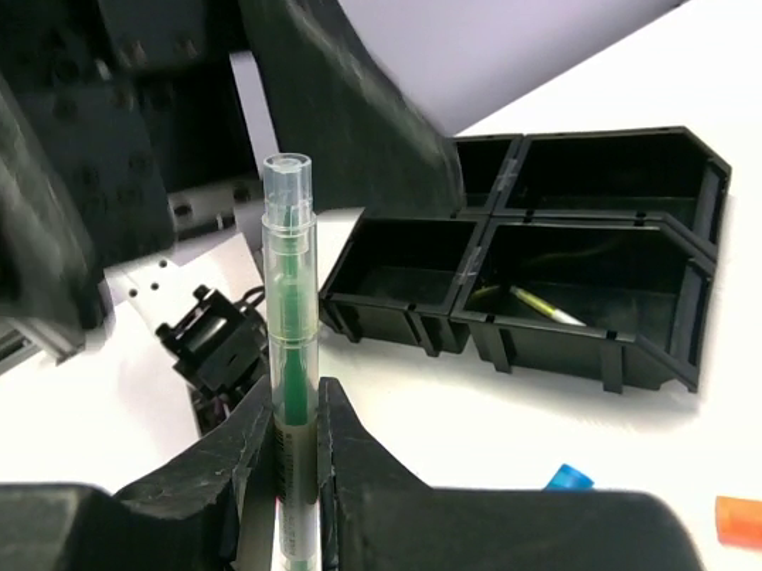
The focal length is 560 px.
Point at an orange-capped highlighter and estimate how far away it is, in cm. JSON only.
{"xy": [738, 517], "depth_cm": 35.2}
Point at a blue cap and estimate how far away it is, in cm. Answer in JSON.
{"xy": [568, 478], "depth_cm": 40.6}
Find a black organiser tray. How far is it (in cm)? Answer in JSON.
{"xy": [615, 213], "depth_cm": 45.7}
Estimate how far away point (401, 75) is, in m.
0.724
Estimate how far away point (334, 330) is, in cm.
59.8
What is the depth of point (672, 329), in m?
0.427
